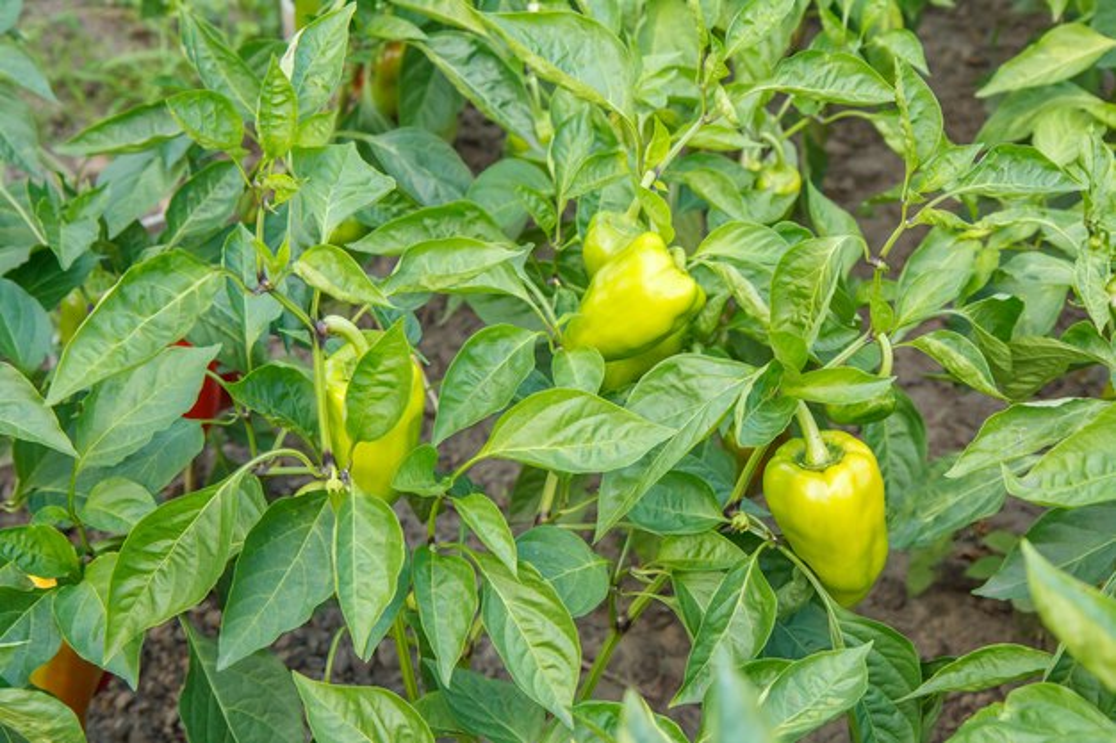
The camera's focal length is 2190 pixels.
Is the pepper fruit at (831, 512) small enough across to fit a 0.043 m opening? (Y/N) N
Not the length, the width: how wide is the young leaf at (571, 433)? 0.04 m
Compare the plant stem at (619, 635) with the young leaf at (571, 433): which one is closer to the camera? The young leaf
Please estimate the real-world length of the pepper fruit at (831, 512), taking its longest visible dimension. 0.10 m
